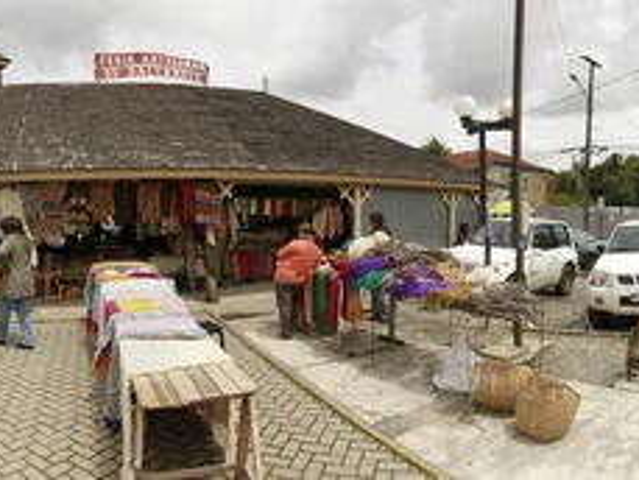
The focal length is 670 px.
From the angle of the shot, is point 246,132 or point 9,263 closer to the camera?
point 9,263

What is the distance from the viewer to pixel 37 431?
5.83 m

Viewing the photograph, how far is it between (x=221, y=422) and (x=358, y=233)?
36.2 ft

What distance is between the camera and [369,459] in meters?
4.98

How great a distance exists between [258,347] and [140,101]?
1172 cm

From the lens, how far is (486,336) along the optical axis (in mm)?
8798

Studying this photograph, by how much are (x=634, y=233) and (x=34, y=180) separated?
11.3 m

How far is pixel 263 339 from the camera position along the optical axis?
9.36 m

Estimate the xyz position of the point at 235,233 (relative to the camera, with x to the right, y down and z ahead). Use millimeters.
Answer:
(-1838, -154, 15268)

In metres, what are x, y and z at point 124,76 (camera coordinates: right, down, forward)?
(-6.42, -5.44, 22.81)

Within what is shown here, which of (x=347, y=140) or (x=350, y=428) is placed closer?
(x=350, y=428)

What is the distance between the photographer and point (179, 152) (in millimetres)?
14446

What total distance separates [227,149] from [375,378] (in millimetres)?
9148

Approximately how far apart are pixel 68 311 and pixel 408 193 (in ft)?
27.8

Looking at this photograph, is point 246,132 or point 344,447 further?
point 246,132

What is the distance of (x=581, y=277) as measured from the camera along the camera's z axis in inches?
713

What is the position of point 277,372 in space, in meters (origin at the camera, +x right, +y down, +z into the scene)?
(-0.45, 1.50, 7.56)

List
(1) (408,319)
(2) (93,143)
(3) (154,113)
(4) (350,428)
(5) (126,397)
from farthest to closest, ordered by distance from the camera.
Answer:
(3) (154,113), (2) (93,143), (1) (408,319), (4) (350,428), (5) (126,397)

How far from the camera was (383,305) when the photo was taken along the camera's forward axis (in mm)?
9089

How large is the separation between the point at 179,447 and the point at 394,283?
310cm

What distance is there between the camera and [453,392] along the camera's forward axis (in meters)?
6.57

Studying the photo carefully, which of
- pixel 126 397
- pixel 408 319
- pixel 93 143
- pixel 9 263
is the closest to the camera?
pixel 126 397

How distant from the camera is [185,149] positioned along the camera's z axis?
14692 mm
